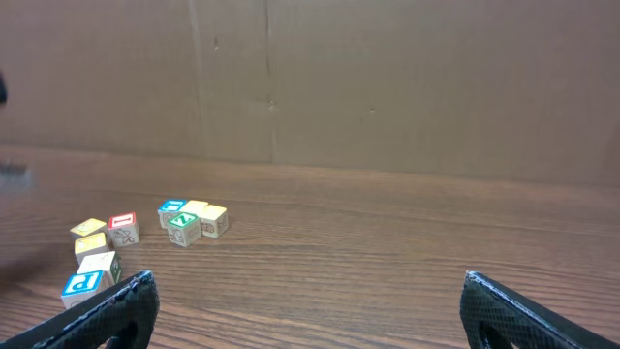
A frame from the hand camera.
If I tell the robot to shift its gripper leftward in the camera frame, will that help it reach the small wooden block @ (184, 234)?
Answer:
Yes.
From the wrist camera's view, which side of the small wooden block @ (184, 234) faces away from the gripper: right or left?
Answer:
Left.
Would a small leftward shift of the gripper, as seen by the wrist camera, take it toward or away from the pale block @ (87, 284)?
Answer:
Toward.
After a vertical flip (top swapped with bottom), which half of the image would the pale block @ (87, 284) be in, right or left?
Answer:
Left.
